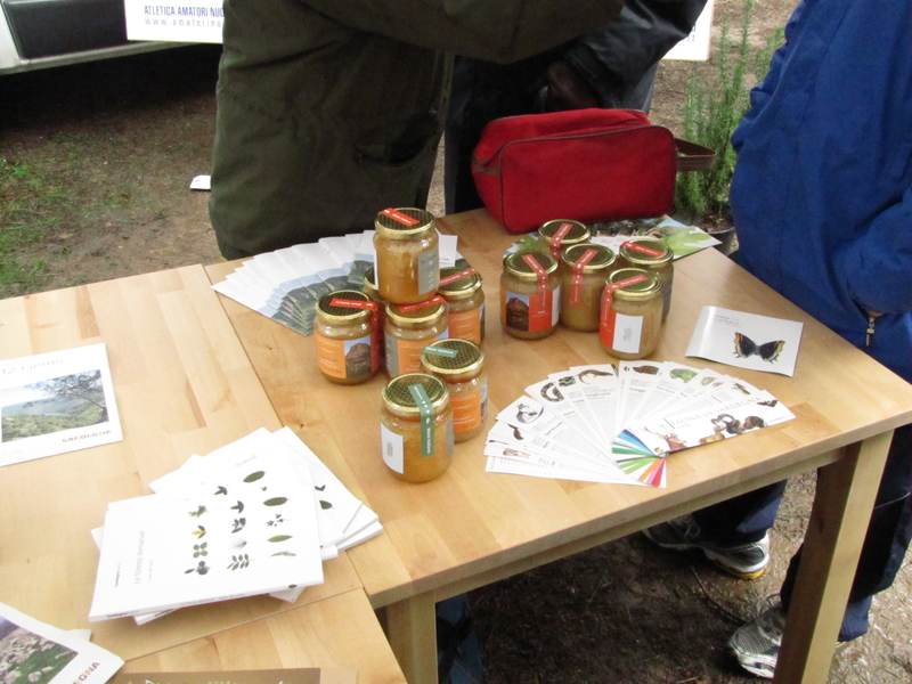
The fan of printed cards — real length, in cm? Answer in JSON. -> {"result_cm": 36}
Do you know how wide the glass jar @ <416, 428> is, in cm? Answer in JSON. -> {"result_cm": 8}
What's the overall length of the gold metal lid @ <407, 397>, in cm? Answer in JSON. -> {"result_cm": 7}
